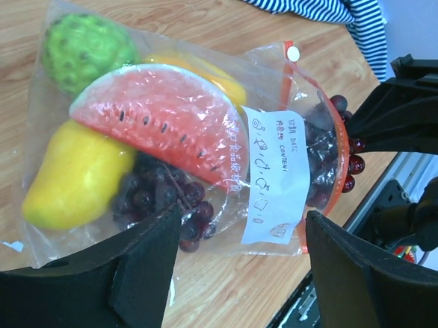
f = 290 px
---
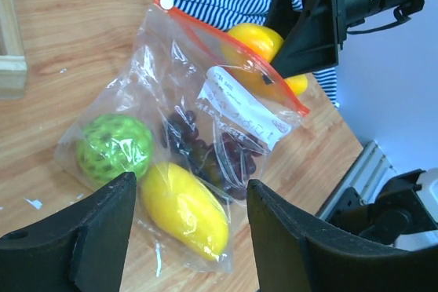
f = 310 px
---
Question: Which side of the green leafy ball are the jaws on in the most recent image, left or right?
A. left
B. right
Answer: B.

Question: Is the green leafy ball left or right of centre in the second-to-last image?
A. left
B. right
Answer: A.

